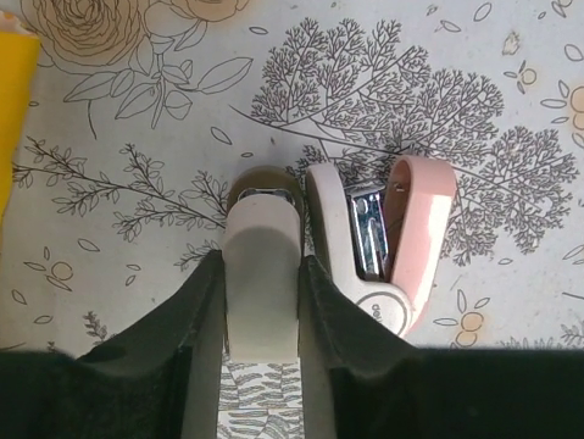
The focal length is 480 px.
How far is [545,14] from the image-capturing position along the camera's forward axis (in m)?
0.166

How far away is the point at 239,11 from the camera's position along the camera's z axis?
0.501 ft

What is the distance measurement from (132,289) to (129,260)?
12mm

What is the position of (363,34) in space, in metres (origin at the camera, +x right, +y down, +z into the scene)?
(0.024, -0.063, 0.160)

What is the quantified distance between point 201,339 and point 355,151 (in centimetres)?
10.4

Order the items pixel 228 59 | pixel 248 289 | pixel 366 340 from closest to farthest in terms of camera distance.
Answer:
pixel 366 340, pixel 248 289, pixel 228 59

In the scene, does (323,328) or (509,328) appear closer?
(323,328)

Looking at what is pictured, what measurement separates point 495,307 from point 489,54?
101 mm

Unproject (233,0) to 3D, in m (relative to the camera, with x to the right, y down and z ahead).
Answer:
(-0.019, -0.071, 0.151)

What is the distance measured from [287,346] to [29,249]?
99 mm

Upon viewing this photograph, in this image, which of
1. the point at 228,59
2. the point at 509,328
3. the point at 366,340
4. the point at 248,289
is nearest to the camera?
the point at 366,340

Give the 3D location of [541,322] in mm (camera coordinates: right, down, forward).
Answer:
(106, 44, 205)

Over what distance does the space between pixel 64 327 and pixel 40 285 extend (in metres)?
0.019

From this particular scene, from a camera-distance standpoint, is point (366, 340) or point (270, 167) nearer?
point (366, 340)

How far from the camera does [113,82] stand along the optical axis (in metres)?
0.154

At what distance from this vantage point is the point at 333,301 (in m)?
0.103

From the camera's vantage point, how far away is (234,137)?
165mm

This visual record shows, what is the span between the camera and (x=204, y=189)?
169 mm

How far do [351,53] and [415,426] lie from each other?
14.2 centimetres

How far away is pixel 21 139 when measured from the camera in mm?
155

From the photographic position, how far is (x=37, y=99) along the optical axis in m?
0.152

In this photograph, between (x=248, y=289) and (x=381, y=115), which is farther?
(x=381, y=115)

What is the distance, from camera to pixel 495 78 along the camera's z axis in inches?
6.72
